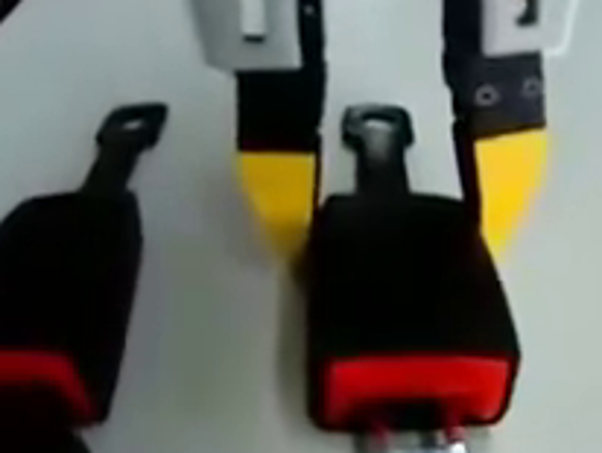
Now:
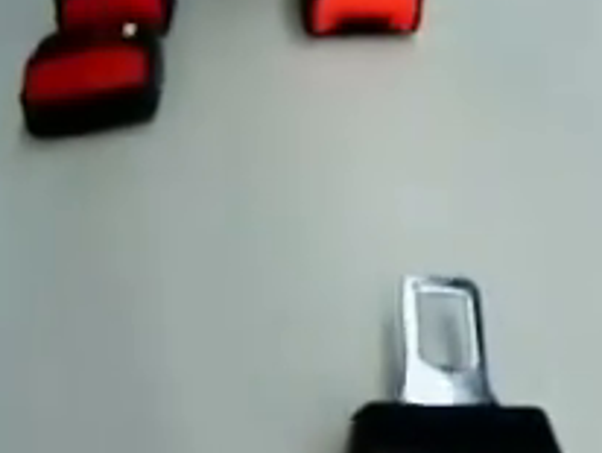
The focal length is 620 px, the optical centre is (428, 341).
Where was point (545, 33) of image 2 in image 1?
out of view
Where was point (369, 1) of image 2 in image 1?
[425, 385]
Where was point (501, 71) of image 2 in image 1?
out of view
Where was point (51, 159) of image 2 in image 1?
out of view
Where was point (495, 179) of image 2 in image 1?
out of view
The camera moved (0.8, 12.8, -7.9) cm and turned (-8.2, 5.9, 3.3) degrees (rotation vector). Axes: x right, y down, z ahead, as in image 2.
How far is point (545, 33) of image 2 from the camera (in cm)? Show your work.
In image 1: out of view, so can't triangulate
Depth by eye: about 27.2 cm
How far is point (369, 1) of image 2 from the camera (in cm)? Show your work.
In image 1: (425, 385)
Lens distortion: too large to triangulate
Depth by eye: about 22.3 cm
